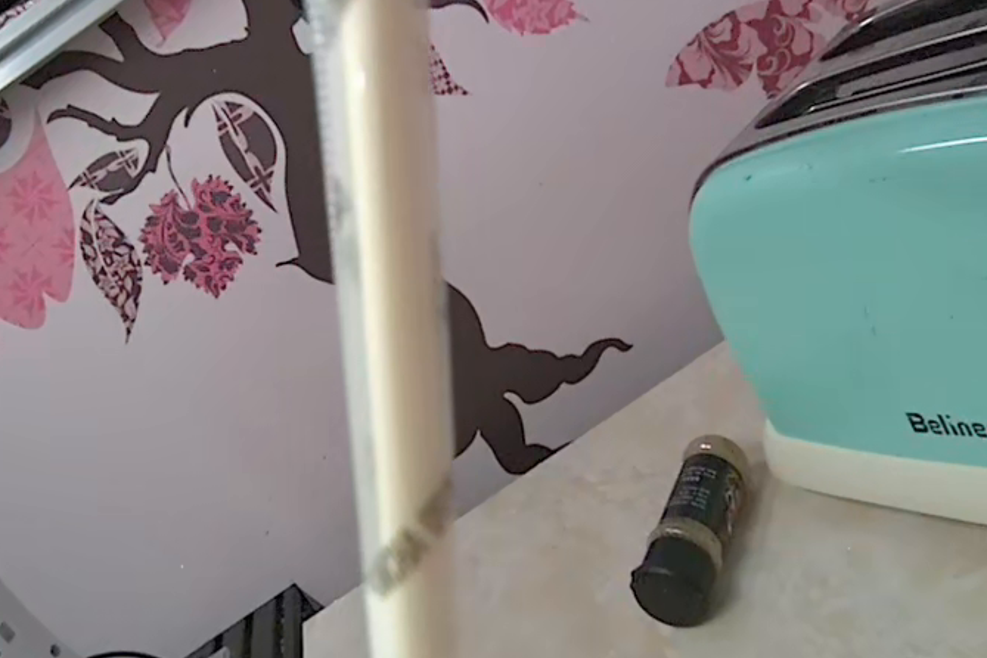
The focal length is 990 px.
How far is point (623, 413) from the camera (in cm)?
74.9
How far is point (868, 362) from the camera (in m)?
0.464
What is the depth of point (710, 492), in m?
0.559
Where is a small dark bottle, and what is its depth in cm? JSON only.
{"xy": [676, 577], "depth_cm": 51.9}
